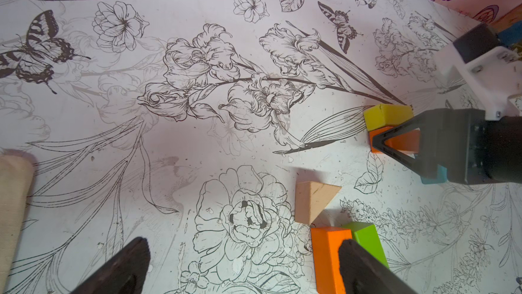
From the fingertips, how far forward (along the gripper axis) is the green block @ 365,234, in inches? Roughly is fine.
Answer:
That'd be 3 in.
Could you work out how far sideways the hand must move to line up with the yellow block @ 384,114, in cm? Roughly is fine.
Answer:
Roughly 19 cm to the right.
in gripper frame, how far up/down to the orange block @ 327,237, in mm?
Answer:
The up/down offset of the orange block @ 327,237 from the tool axis, in the gripper's own frame, is 87 mm down.
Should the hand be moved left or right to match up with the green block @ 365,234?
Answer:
The green block @ 365,234? right.
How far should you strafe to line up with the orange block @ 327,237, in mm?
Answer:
For the orange block @ 327,237: 82 mm to the right.
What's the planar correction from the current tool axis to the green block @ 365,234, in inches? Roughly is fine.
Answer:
In the gripper's frame, pointing the fingers straight at the green block @ 365,234 calls for a shift of 5 in to the right and 4 in down.
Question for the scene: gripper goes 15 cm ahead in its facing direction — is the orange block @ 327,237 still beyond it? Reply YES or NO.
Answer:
NO
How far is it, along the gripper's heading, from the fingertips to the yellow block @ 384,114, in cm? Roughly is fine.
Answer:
Estimated 19 cm.
